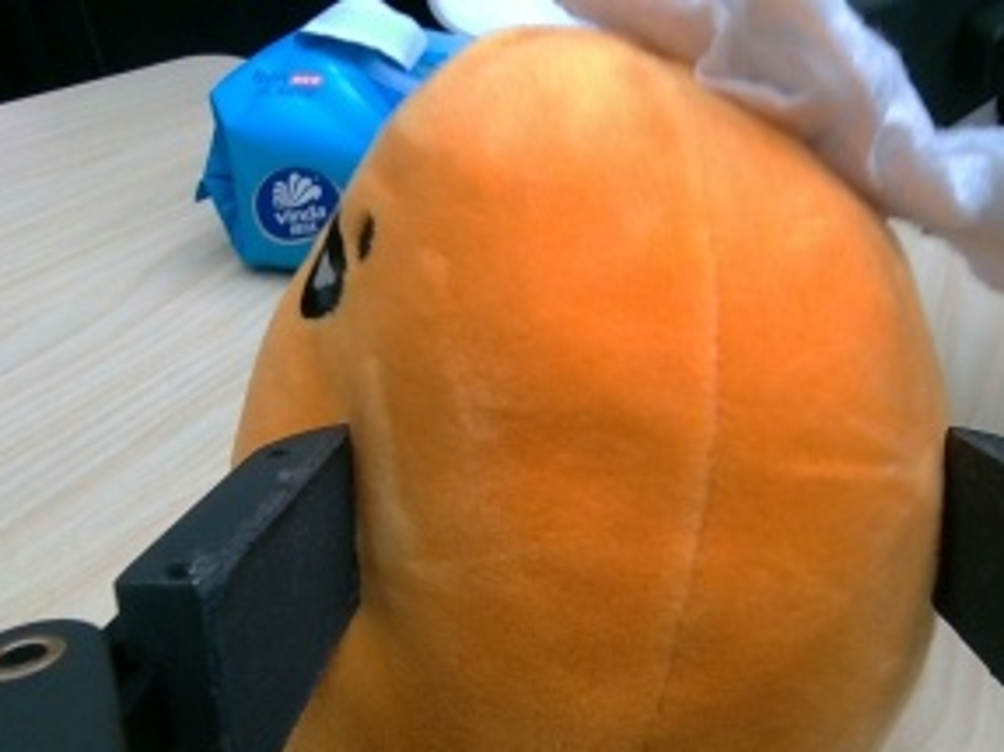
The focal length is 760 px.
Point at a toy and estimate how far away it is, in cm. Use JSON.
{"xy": [624, 456], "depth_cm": 7.2}
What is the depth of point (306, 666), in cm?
7.4
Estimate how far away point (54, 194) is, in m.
0.350
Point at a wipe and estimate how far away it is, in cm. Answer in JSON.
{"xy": [921, 141], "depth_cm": 9.0}
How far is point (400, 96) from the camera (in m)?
0.275
